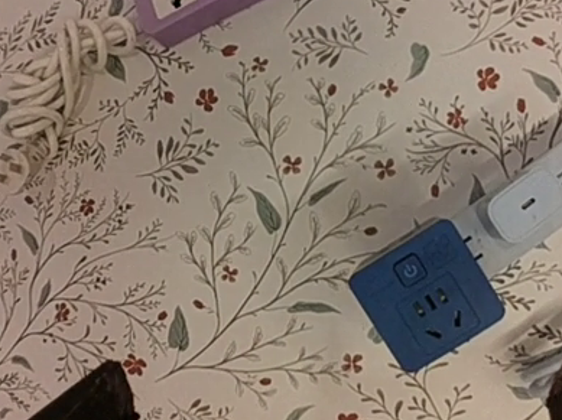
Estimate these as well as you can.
gripper needs to avoid the blue adapter @ <426, 302> — move left or right? -> left
Does 3 inches of forward motion undershoot the blue adapter @ <426, 302>, in terms of where the gripper's fingertips end up? (yes/no) -> yes
